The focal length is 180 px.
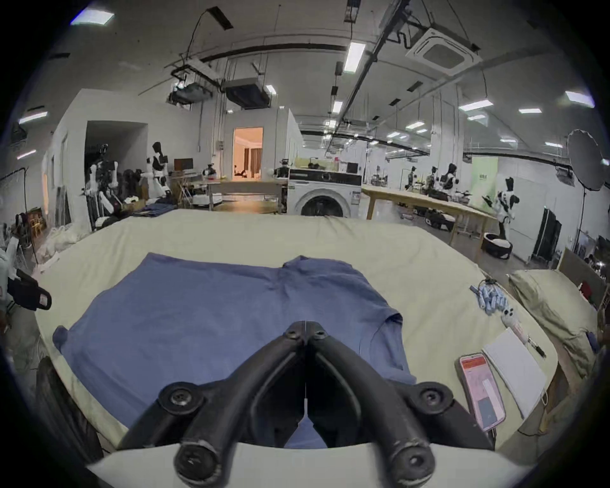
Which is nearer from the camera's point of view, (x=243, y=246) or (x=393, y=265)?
(x=393, y=265)

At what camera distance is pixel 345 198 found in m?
1.381

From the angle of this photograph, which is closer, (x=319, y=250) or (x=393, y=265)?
(x=393, y=265)

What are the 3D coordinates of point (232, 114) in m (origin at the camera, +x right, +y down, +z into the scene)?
(-2.606, -4.635, 5.064)

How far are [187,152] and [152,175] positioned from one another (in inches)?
104.10

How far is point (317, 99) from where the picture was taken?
6.816 m

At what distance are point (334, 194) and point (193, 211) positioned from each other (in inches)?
40.86

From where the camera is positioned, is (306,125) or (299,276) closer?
(299,276)

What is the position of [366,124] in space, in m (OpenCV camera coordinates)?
(2.911, -5.608, 6.977)

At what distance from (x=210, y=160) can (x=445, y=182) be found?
22.055 feet

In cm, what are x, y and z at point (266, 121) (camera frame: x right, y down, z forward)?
(-132.1, -422.0, 521.6)

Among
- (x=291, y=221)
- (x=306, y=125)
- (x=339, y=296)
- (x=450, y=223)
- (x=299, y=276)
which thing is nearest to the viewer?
(x=339, y=296)

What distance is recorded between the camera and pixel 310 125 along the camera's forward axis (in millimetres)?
7577

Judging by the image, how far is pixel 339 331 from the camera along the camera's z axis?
284 mm

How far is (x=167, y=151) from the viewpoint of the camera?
12.344ft

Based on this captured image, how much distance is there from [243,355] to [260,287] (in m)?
0.164

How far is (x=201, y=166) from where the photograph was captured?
5115 millimetres

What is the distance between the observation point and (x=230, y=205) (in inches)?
76.11

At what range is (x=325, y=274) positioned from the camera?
400mm

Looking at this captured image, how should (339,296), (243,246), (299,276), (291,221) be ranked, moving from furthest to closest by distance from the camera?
(291,221) → (243,246) → (299,276) → (339,296)

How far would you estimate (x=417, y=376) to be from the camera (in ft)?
0.644

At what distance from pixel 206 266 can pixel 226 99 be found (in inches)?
283.14

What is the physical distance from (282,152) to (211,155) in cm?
244.0
